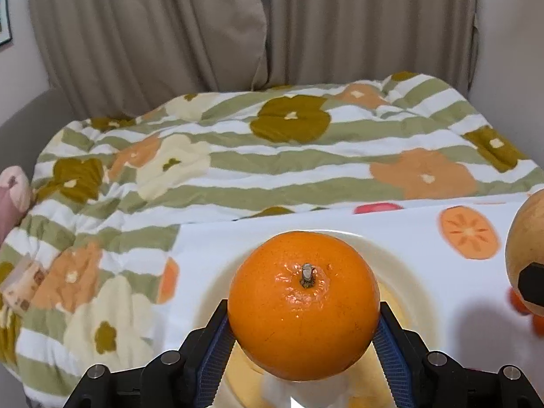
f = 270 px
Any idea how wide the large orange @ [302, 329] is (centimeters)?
Close to 5.6 cm.

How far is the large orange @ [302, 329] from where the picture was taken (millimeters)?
Approximately 82 mm.

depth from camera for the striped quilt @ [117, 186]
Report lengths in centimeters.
It's roughly 66.6 cm from the lens.

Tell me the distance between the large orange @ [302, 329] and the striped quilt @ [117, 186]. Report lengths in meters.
It's about 0.833 m.

